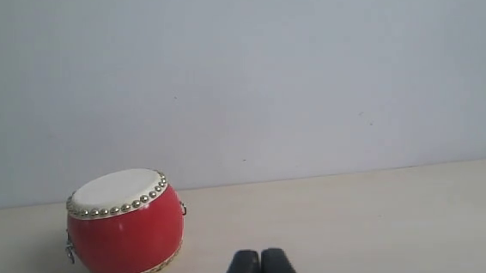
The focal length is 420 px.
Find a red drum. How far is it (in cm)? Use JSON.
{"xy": [125, 215], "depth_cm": 47.4}
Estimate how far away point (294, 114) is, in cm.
66.2
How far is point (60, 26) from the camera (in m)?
0.631
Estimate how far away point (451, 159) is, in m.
0.674
